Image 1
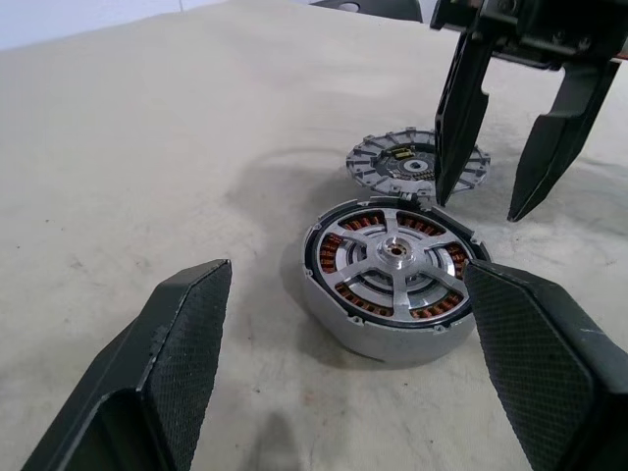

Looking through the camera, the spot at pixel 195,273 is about 85 mm away.
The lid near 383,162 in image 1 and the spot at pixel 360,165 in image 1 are 16 mm apart.
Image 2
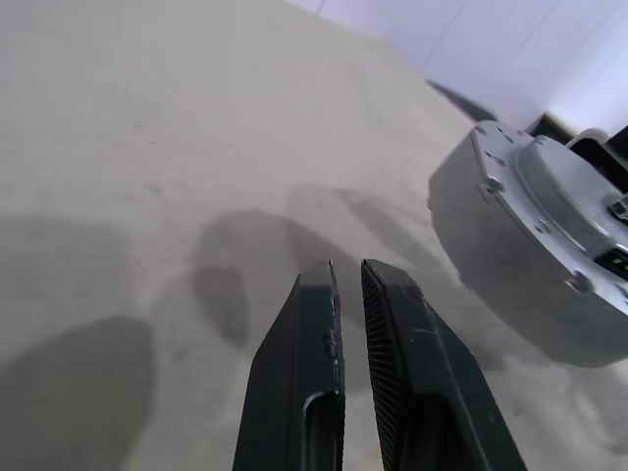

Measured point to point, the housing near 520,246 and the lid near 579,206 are 27 mm apart.
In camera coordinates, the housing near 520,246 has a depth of 113 mm.
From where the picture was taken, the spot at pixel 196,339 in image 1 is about 76 mm away.
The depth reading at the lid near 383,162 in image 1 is 259 mm.
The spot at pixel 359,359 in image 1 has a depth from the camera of 171 mm.
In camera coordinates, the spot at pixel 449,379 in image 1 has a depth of 164 mm.
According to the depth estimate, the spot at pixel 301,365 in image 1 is 168 mm from the camera.
